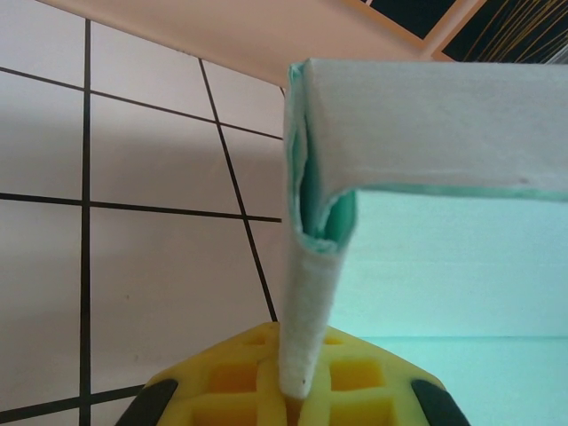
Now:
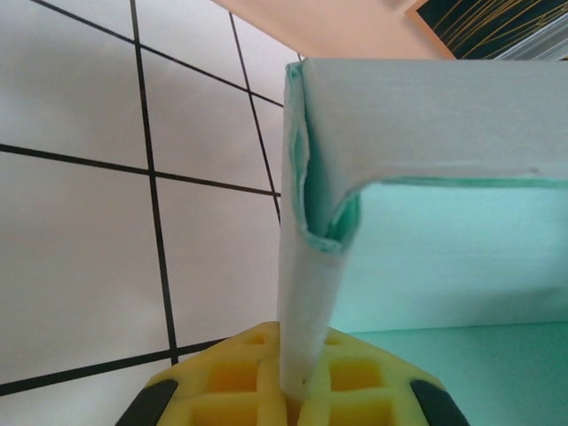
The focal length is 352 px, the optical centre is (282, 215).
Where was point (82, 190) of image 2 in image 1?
[197, 234]
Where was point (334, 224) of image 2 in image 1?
moved
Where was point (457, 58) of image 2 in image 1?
hidden
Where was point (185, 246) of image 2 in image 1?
[280, 273]
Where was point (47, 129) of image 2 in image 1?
[168, 192]
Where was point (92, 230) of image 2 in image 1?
[209, 263]
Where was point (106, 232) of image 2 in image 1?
[220, 265]
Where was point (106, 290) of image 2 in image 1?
[227, 310]
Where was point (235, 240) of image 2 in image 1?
hidden
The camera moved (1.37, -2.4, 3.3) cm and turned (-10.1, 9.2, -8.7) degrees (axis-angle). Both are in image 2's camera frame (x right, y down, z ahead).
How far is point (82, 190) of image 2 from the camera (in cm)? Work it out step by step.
Same point in image 1: (197, 234)
Lens distortion: small
Without the rotation = (197, 234) rotated by (10.1, -9.2, 8.7) degrees = (136, 153)
Parallax in x = 136 - 82 = 54 px
Pixels from centre = 136 - 282 = -146 px
Depth = (focal length * move right - pixels from centre * move ahead) / parallax = (352 * 1.37 - (-146) * 3.3) / 54 = (482.24 - (-481.8)) / 54 = 964.04 / 54 = 17.9 cm
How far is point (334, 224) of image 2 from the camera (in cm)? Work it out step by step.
Same point in image 1: it moved, so can't triangulate
Depth by eye ~ 5.4 cm
